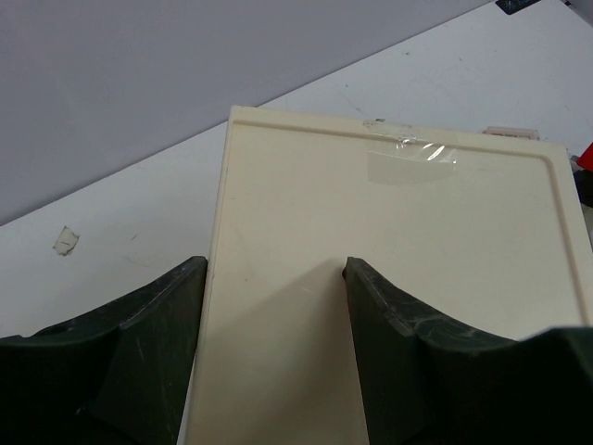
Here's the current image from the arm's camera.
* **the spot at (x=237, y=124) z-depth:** 17 cm
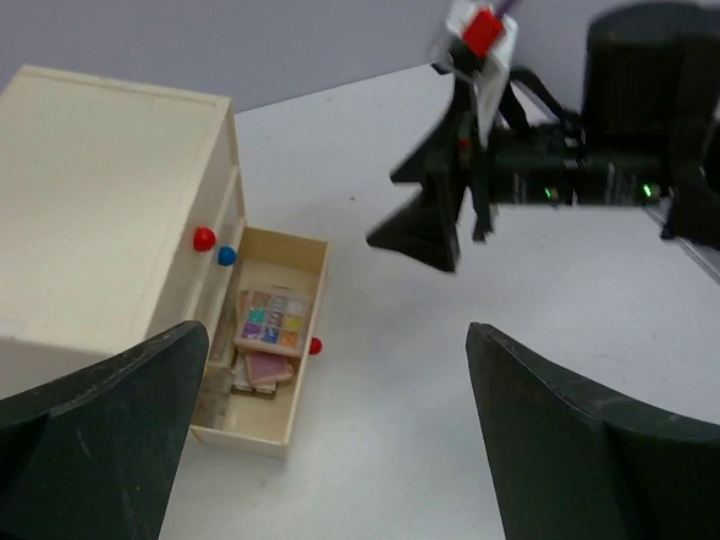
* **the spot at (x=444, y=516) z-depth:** 46 cm
